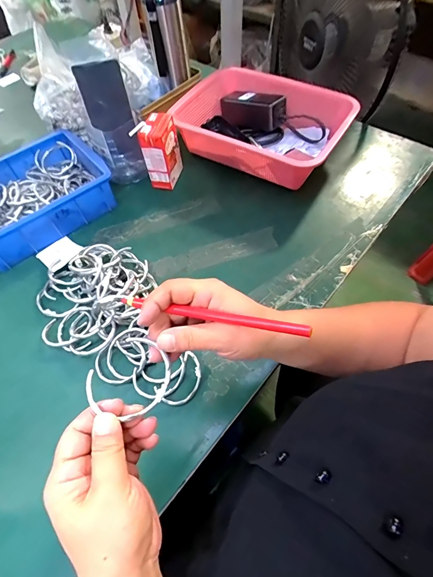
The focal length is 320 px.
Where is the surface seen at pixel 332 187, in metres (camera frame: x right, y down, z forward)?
(0.197, -0.170, 0.546)

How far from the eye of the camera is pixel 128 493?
21.0 cm

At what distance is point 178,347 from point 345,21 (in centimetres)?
70.1

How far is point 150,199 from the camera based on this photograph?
58.4cm

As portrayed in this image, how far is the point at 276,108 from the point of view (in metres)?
0.58

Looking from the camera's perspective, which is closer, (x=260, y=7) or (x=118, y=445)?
(x=118, y=445)

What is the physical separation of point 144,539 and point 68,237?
0.47 metres

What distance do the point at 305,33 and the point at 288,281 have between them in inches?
22.12

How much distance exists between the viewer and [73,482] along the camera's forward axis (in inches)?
8.43

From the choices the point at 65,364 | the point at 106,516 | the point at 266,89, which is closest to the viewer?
the point at 106,516

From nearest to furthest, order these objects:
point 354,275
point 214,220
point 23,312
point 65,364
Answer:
point 65,364 < point 23,312 < point 214,220 < point 354,275

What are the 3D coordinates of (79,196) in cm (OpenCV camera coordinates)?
(-21.8, -14.6, 51.6)

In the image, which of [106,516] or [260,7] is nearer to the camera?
[106,516]

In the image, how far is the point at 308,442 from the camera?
0.824ft

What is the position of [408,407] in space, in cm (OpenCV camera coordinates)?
(13.4, 8.3, 22.5)

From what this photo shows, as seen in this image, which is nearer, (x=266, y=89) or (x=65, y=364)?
(x=65, y=364)

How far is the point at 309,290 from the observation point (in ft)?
1.53

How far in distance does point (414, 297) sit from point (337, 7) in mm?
1037

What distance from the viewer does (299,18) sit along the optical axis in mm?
683

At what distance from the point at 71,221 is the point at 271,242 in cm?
33.0

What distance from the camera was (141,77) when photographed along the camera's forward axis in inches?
27.65

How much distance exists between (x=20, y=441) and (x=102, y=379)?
0.11m

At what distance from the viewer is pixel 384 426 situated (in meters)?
0.22
